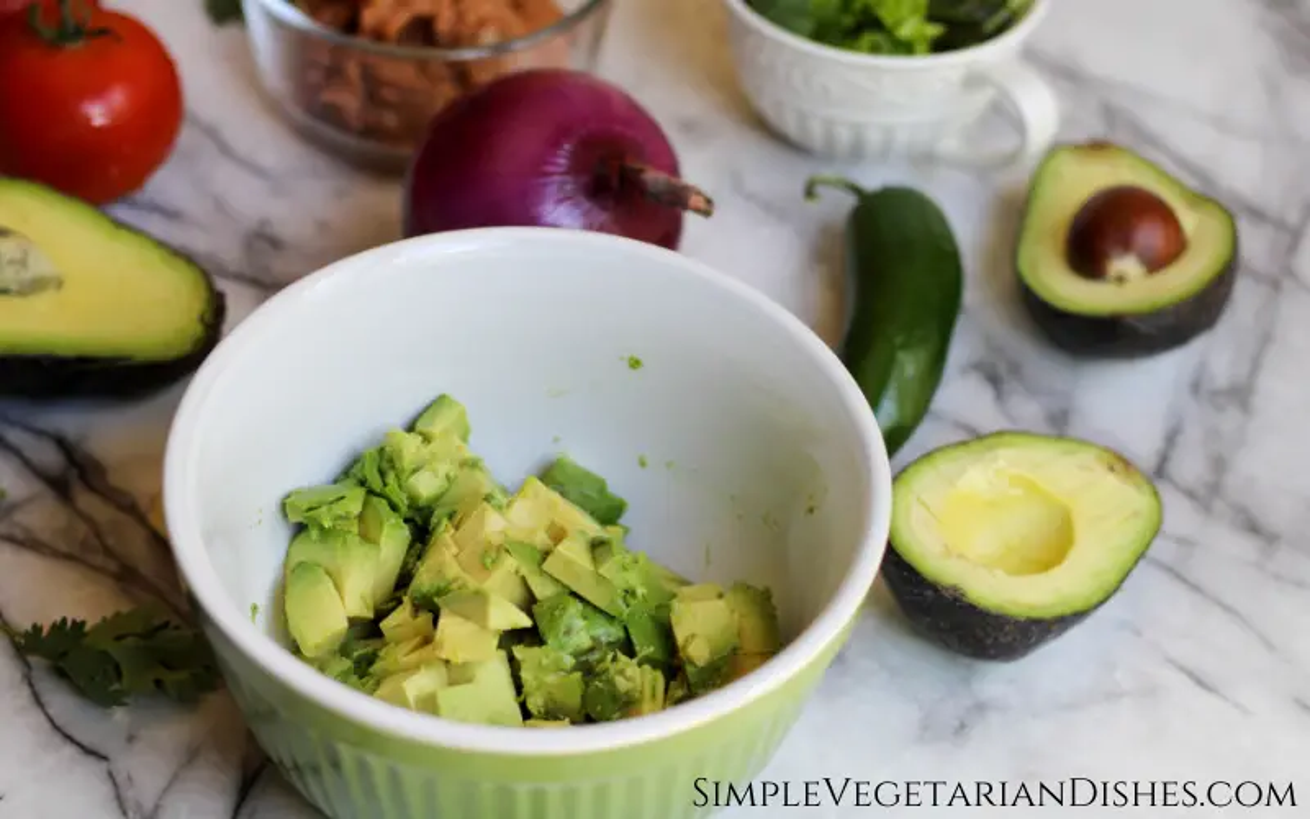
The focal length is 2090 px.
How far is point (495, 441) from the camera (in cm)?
60.5
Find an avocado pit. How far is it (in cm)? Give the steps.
Pixel: (1124, 235)
Endpoints: (1066, 246), (1181, 225)
Span in pixels = √((1181 − 1066)² + (246 − 225)²) = 117 px
Physical span ≈ 3.8 cm
Distance = focal length × physical span / span in pixels = 2090 × 3.8 / 117 = 67.9 cm
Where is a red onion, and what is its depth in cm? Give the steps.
Pixel: (549, 164)
Endpoints: (415, 158), (713, 203)
Span in pixels = √((713 − 415)² + (203 − 158)²) = 301 px
Physical span ≈ 9.3 cm
Distance = focal length × physical span / span in pixels = 2090 × 9.3 / 301 = 64.6 cm
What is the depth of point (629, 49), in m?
0.817
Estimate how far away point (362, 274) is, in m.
0.560
